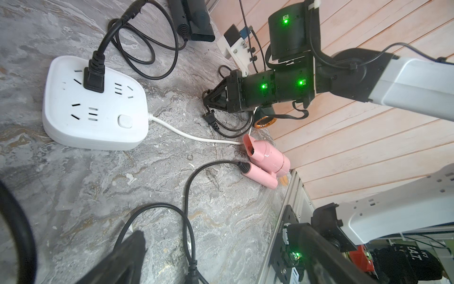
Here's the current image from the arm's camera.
does the power strip at pixel 89,119 fall within 310 mm of gripper tips
Answer yes or no.

Yes.

